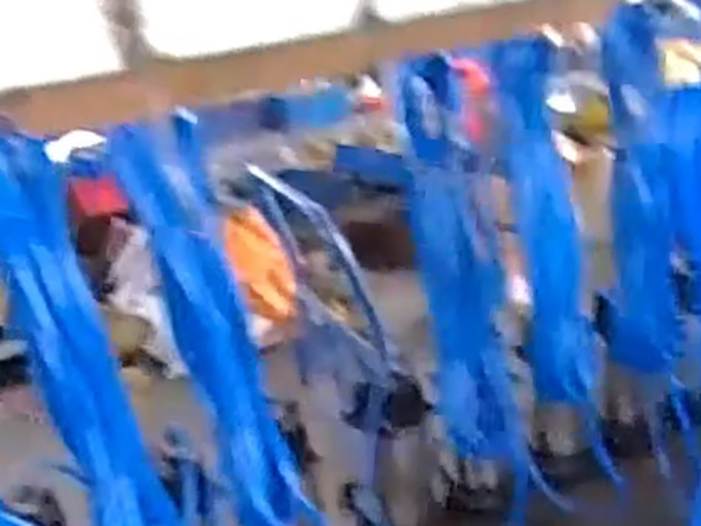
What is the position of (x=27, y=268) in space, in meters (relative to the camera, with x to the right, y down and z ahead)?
(-0.215, 0.004, 0.773)

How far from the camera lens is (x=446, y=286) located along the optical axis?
0.944m

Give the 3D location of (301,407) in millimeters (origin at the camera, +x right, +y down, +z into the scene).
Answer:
(-54, 164, 1247)

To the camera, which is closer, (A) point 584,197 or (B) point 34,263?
(B) point 34,263

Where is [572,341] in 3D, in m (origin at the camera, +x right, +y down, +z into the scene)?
(0.200, 0.071, 0.965)

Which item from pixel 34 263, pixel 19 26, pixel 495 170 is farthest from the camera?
pixel 495 170

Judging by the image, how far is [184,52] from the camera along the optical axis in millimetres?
476

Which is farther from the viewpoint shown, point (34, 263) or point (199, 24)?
point (34, 263)

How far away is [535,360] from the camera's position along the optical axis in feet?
3.167

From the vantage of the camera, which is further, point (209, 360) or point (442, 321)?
point (442, 321)

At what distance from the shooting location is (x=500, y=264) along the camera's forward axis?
3.086ft

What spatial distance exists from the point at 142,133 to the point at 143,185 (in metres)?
0.036

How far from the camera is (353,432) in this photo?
1.259m

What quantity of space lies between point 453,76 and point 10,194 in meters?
0.353

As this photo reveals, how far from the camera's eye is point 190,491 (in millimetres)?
1097

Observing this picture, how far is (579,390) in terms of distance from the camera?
38.11 inches

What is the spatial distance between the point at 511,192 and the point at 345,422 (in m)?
0.430

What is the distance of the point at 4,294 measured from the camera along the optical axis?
77.5cm

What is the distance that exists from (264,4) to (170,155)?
1.041 feet

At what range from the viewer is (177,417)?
1115mm

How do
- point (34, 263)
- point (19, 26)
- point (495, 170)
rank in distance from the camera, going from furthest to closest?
point (495, 170), point (34, 263), point (19, 26)

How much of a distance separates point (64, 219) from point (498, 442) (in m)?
0.416

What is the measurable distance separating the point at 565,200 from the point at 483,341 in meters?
0.145
